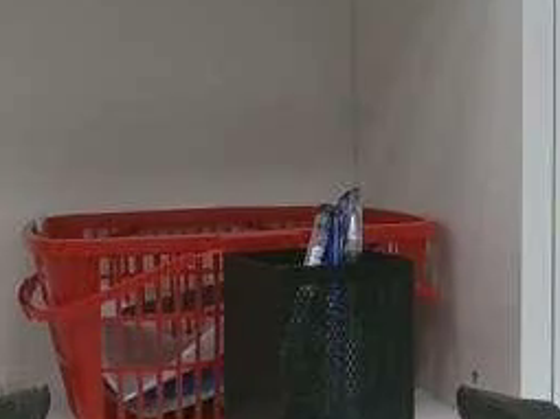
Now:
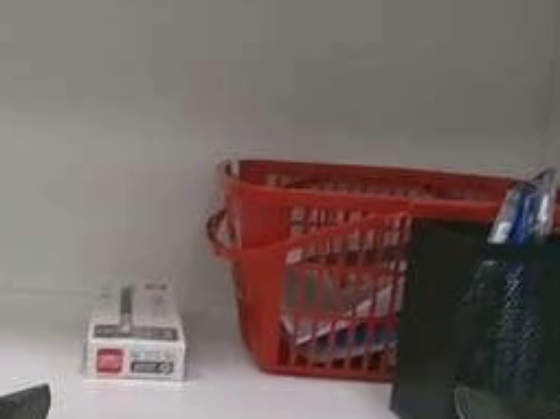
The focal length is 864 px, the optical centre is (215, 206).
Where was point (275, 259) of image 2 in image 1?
[91, 315]
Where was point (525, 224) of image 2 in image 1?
[337, 246]
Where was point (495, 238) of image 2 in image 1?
[309, 262]
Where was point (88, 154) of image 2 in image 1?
out of view
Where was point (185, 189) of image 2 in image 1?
out of view
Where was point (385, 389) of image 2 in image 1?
out of view
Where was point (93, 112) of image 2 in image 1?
out of view
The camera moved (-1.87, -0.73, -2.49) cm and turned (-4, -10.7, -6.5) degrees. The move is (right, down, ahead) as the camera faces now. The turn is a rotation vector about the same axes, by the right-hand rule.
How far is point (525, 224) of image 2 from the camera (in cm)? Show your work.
In image 1: (337, 246)
Lens distortion: small
With the camera's turn undone = (337, 246) rotated by (4, 10.7, 6.5) degrees = (505, 210)
Shift in x = 505 - 525 = -20 px
Pixels from centre = 505 - 215 = 290 px
Depth = (focal length * move right - pixels from centre * move ahead) / shift = (864 * (-1.87) - 290 * (-2.49)) / (-20) = (-1615.68 - (-722.1)) / (-20) = -893.58 / (-20) = 44.7 cm
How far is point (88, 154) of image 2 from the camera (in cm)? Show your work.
In image 1: out of view, so can't triangulate
Estimated depth ~ 65.5 cm
